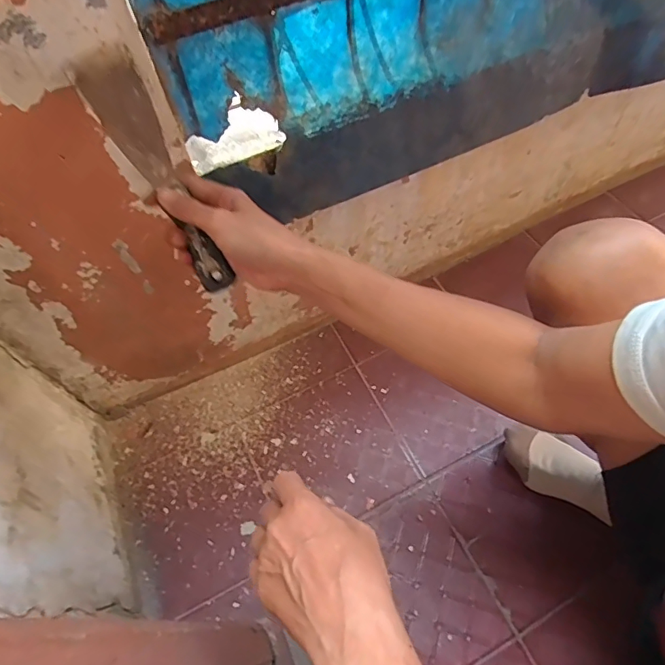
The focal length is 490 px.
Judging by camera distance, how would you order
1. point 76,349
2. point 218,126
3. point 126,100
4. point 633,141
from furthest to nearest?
point 633,141 > point 76,349 > point 218,126 > point 126,100

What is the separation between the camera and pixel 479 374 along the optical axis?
14.84 inches

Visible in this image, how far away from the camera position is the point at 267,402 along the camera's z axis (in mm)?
749

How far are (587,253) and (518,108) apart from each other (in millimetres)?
340

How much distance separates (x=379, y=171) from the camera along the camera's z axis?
56.5 centimetres

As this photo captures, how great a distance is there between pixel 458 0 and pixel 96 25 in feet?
1.15

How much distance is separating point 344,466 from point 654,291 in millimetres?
466

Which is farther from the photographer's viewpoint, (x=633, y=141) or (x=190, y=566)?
(x=633, y=141)

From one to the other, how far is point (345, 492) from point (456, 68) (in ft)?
1.80

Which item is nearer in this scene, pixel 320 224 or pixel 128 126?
pixel 128 126

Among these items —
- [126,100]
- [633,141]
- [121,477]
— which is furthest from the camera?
[633,141]

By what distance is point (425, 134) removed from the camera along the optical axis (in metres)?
0.56

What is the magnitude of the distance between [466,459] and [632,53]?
58.9 cm

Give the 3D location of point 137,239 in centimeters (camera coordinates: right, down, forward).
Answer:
(-20.5, -9.8, 51.2)

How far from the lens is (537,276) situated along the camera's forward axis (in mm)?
390

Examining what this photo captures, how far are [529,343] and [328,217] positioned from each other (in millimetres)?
337

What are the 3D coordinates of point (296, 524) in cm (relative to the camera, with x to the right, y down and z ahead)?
(-2.2, 11.8, 30.5)

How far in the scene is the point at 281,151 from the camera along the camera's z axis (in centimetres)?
50.4

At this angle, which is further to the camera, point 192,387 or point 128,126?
point 192,387

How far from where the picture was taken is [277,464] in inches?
27.64

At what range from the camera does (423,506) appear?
0.66 meters

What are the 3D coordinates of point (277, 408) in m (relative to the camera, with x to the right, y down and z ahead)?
(-0.083, 0.115, 0.743)

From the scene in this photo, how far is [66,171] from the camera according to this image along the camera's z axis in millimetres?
423
